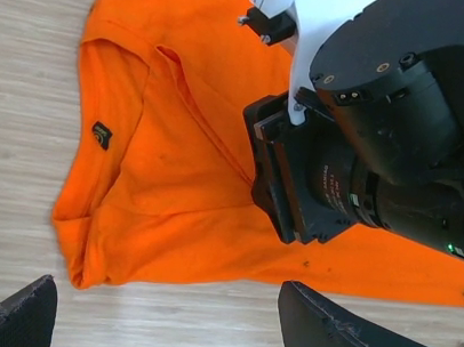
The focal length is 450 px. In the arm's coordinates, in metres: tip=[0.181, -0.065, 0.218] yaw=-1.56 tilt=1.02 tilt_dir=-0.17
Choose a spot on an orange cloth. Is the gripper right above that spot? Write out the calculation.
Orange cloth: at (153, 208)
Going straight down, the gripper lands at: (99, 291)
Offset right in the image ~ 0.040 m
Offset up in the image ~ 0.065 m
Image right, in the arm's axes = (cos(yaw), sin(yaw)) = (cos(-1.56), sin(-1.56)) = (0.011, -1.000)
Image up, in the arm's axes = (-sin(yaw), cos(yaw)) = (1.000, 0.011)
Move = offset right * image right + offset up * image up = 0.040 * (0.011, -1.000) + 0.065 * (1.000, 0.011) = (0.065, -0.039) m
Goal = tip + move = (0.181, -0.065) + (0.065, -0.039) = (0.246, -0.104) m
Distance to move = sqrt(0.065**2 + (-0.039)**2) = 0.076 m
Lined up (within 0.02 m)? 0.076 >= 0.02, so no
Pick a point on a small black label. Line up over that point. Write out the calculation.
Small black label: at (101, 130)
Going straight down, the gripper lands at: (99, 291)
Offset right in the image ~ -0.002 m
Offset up in the image ~ 0.125 m
Image right, in the arm's axes = (cos(yaw), sin(yaw)) = (cos(-1.56), sin(-1.56)) = (0.011, -1.000)
Image up, in the arm's axes = (-sin(yaw), cos(yaw)) = (1.000, 0.011)
Move = offset right * image right + offset up * image up = -0.002 * (0.011, -1.000) + 0.125 * (1.000, 0.011) = (0.125, 0.003) m
Goal = tip + move = (0.181, -0.065) + (0.125, 0.003) = (0.306, -0.062) m
Distance to move = sqrt(0.125**2 + 0.003**2) = 0.125 m
Lined up to begin with (within 0.02 m)? 0.125 >= 0.02, so no
